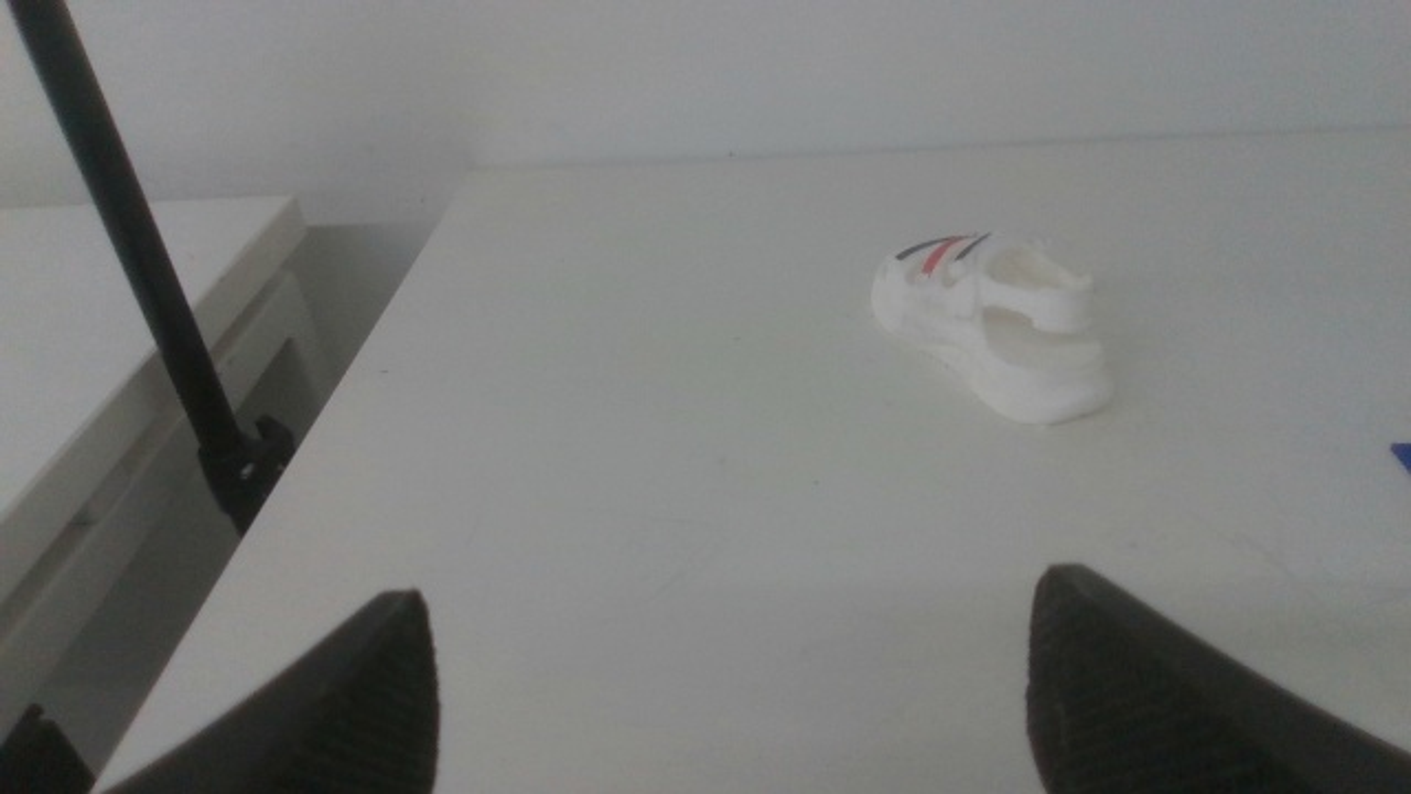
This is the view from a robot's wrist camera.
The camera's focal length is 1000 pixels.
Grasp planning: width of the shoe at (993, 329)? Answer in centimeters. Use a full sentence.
Width-wise, the shoe at (993, 329) comes in at 6.0 centimeters.
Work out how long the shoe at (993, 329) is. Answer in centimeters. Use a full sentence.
In real life, the shoe at (993, 329) is about 10.4 centimeters long.
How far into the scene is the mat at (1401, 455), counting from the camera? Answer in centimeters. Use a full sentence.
The camera is separated from the mat at (1401, 455) by 35.3 centimeters.
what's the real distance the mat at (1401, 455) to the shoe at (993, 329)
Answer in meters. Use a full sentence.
As the crow flies, the mat at (1401, 455) to the shoe at (993, 329) is 0.148 meters.
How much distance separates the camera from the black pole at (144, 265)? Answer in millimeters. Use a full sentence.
Along the camera's viewing axis, the black pole at (144, 265) is 436 millimeters out.
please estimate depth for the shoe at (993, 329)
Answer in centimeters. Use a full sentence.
The shoe at (993, 329) appears at a camera distance of 41.0 centimeters.
